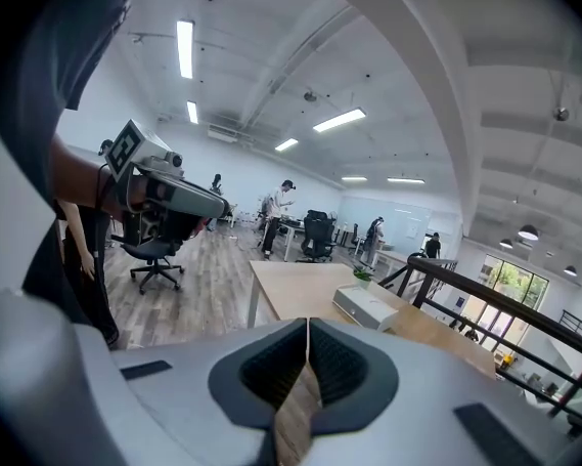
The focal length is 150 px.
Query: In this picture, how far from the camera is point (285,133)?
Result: Around 507.8 cm
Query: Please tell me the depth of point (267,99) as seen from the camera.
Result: Around 311.7 cm
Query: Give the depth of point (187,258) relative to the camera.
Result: Around 229.5 cm
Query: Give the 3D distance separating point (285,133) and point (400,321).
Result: Around 607.2 cm
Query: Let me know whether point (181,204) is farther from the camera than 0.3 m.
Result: No
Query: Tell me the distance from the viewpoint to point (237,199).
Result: Around 534.8 cm
